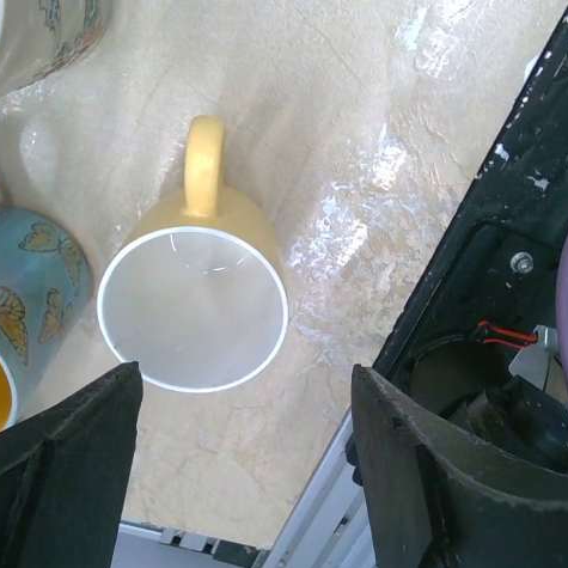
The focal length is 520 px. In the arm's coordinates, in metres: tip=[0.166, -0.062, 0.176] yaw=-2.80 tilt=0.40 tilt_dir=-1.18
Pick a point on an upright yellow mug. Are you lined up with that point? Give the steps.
Upright yellow mug: pixel (191, 310)
Going straight down, the gripper lands at: (263, 207)
Gap right in the picture ≈ -0.039 m
Gap up in the picture ≈ -0.049 m
Picture right, in the arm's axes = (cos(yaw), sin(yaw)) = (cos(-2.80), sin(-2.80)) = (-0.942, -0.335)
Picture up, in the arm's axes = (-sin(yaw), cos(yaw)) = (0.335, -0.942)
Move = gap right * picture right + gap up * picture up = -0.039 * (-0.942, -0.335) + (-0.049) * (0.335, -0.942) = (0.020, 0.059) m
Goal = tip + move = (0.166, -0.062) + (0.020, 0.059) = (0.186, -0.003) m
Length of the move = sqrt(0.020^2 + 0.059^2) = 0.062 m
Lined up (within 0.02 m)? 0.062 >= 0.02, so no
